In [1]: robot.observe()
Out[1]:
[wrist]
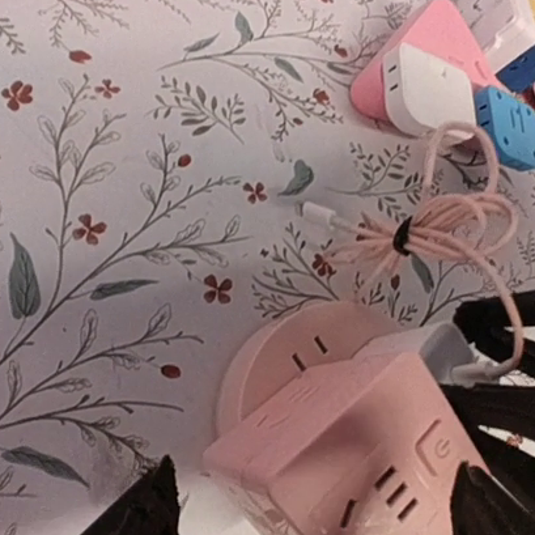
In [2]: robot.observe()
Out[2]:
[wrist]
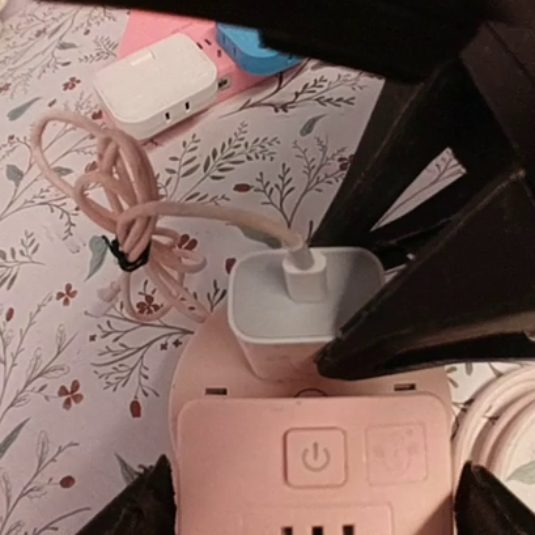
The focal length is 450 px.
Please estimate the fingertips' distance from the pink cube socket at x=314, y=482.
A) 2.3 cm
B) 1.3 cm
B) 1.3 cm
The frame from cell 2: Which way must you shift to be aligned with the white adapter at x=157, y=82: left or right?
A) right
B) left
B) left
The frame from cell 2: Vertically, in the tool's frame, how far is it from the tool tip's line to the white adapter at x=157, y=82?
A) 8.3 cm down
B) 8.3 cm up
B) 8.3 cm up
